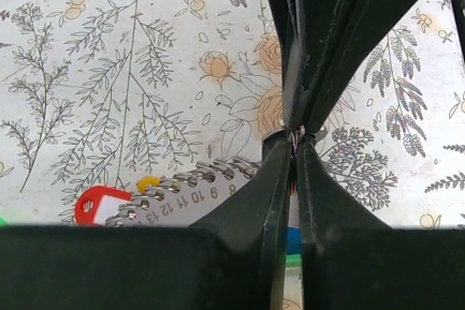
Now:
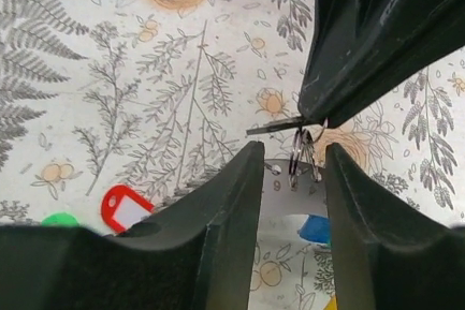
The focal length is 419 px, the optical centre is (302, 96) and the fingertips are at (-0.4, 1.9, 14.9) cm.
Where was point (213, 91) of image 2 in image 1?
[151, 63]
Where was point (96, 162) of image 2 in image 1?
[28, 155]
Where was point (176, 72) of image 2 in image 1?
[109, 47]
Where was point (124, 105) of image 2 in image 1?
[54, 90]
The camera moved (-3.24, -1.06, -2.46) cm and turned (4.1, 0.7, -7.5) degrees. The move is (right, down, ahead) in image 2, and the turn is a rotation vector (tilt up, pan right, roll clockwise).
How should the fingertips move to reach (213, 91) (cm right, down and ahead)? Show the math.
Same point in image 1: (151, 63)
Lens distortion: small
Without the rotation = (151, 63) rotated by (-4.1, -0.7, 7.5) degrees = (150, 73)
Disparity in x = 150 - 213 = -63 px
Pixels from centre = 150 - 302 = -152 px
Depth = (focal length * move right - pixels from centre * move ahead) / disparity = (419 * (-3.24) - (-152) * (-2.46)) / (-63) = (-1357.56 - 373.92) / (-63) = -1731.48 / (-63) = 27.5 cm
Right of the camera = (x - centre x) * depth / focal length = (213 - 302) * 27.5 / 419 = -5.8 cm
Down from the camera = (y - centre y) * depth / focal length = (91 - 96) * 27.5 / 419 = -0.3 cm
Offset = (right, down, depth) - fingertips = (-5.8, -0.3, 27.5) - (-0.4, 1.9, 14.9) = (-5.4, -2.2, 12.6) cm
Between the fingers? no
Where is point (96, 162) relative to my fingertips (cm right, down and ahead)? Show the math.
Same point in image 1: (28, 155)
Lens distortion: small
Without the rotation = (28, 155) rotated by (-4.1, -0.7, 7.5) degrees = (10, 149)
Disparity in x = 10 - 96 = -86 px
Pixels from centre = 10 - 302 = -292 px
Depth = (focal length * move right - pixels from centre * move ahead) / disparity = (419 * (-3.24) - (-292) * (-2.46)) / (-86) = (-1357.56 - 718.32) / (-86) = -2075.88 / (-86) = 24.1 cm
Right of the camera = (x - centre x) * depth / focal length = (96 - 302) * 24.1 / 419 = -11.8 cm
Down from the camera = (y - centre y) * depth / focal length = (162 - 96) * 24.1 / 419 = 3.8 cm
Offset = (right, down, depth) - fingertips = (-11.8, 3.8, 24.1) - (-0.4, 1.9, 14.9) = (-11.4, 1.9, 9.2) cm
Between the fingers? no
